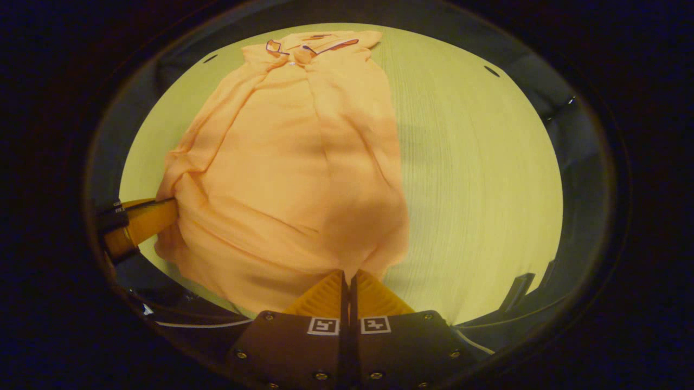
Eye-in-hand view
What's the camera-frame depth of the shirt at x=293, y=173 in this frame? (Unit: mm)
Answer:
138
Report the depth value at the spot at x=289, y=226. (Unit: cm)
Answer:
13.2
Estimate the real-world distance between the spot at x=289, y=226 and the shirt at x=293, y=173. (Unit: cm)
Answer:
4.9
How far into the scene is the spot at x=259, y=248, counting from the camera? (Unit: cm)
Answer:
12.8
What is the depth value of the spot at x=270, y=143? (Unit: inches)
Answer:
5.6
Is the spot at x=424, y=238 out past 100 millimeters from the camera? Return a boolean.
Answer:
True
